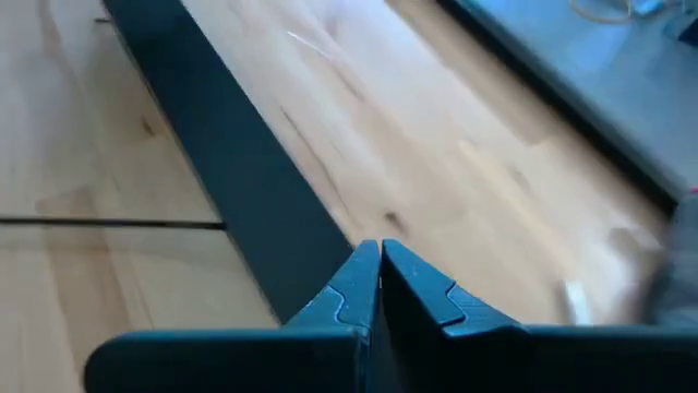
<question>Please compute the straight-line distance between point (179, 55) and point (256, 300). Answer in centimeters. Use a full sentence.</question>
<answer>In the real scene, point (179, 55) and point (256, 300) are separated by 21.6 cm, point to point.</answer>
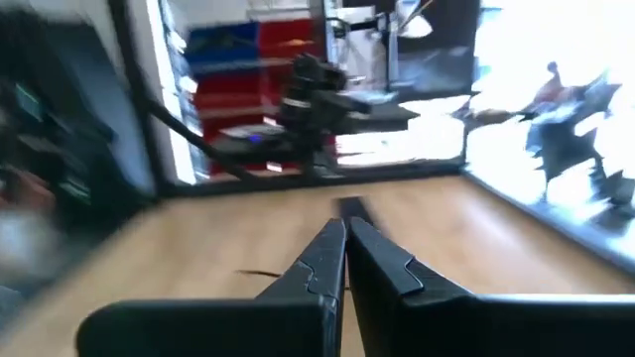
<question>Please compute the straight-line distance between point (174, 171) and point (241, 221). Answer in centimeters. Use a full sentence.</question>
<answer>In the real scene, point (174, 171) and point (241, 221) are separated by 30.4 cm, point to point.</answer>
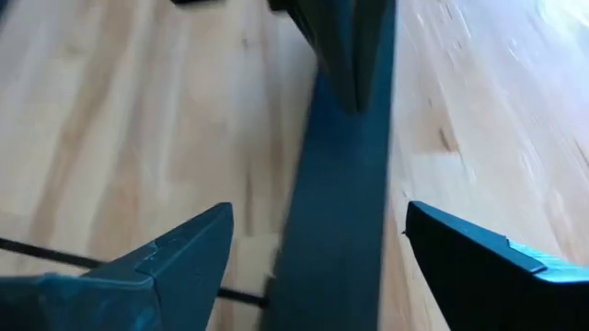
<question>Please compute the straight-line distance between point (403, 57) and point (569, 313). Answer in centimeters. Use a full sentence.</question>
<answer>In the real scene, point (403, 57) and point (569, 313) are separated by 24.7 cm, point to point.</answer>
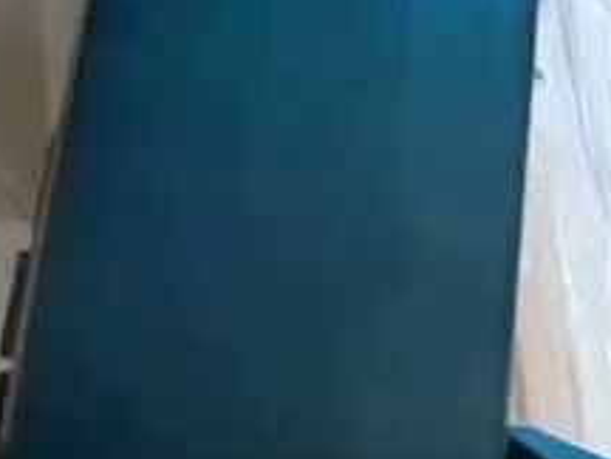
<question>Please compute the straight-line distance between point (346, 75) and point (592, 429). Answer in centimeters. Use a full sentence.</question>
<answer>In the real scene, point (346, 75) and point (592, 429) are separated by 8.4 cm, point to point.</answer>
